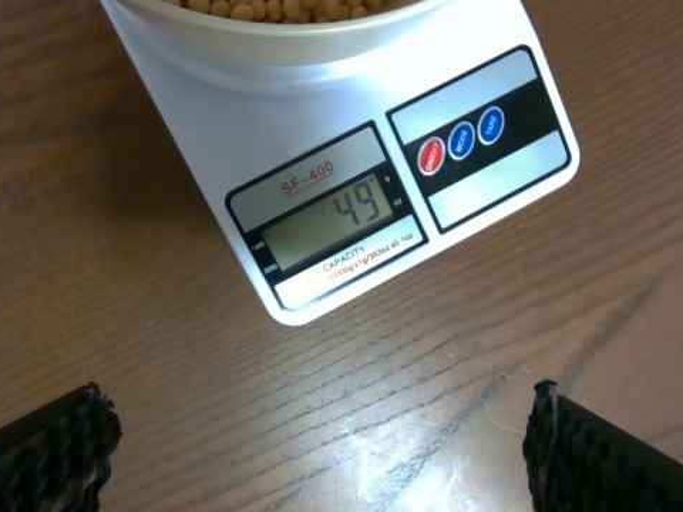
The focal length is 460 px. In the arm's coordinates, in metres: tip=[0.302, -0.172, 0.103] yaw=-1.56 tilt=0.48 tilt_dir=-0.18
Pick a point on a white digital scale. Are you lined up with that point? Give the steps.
White digital scale: at (336, 187)
Going straight down, the gripper lands at: (297, 336)
Offset right in the image ≈ 0.015 m
Offset up in the image ≈ 0.064 m
Image right, in the arm's axes = (cos(yaw), sin(yaw)) = (cos(-1.56), sin(-1.56)) = (0.011, -1.000)
Image up, in the arm's axes = (-sin(yaw), cos(yaw)) = (1.000, 0.011)
Move = offset right × image right + offset up × image up = 0.015 × (0.011, -1.000) + 0.064 × (1.000, 0.011) = (0.064, -0.014) m
Goal = tip + move = (0.302, -0.172) + (0.064, -0.014) = (0.366, -0.186) m
Length of the move = √(0.064² + (-0.014)²) = 0.066 m
Lined up (within 0.02 m)? 0.066 ≥ 0.02, so no
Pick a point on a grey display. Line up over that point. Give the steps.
Grey display: at (329, 229)
Going straight down, the gripper lands at: (297, 336)
Offset right in the image ≈ 0.012 m
Offset up in the image ≈ 0.047 m
Image right, in the arm's axes = (cos(yaw), sin(yaw)) = (cos(-1.56), sin(-1.56)) = (0.011, -1.000)
Image up, in the arm's axes = (-sin(yaw), cos(yaw)) = (1.000, 0.011)
Move = offset right × image right + offset up × image up = 0.012 × (0.011, -1.000) + 0.047 × (1.000, 0.011) = (0.047, -0.011) m
Goal = tip + move = (0.302, -0.172) + (0.047, -0.011) = (0.349, -0.183) m
Length of the move = √(0.047² + (-0.011)²) = 0.048 m
Already lined up (within 0.02 m)? 0.048 ≥ 0.02, so no
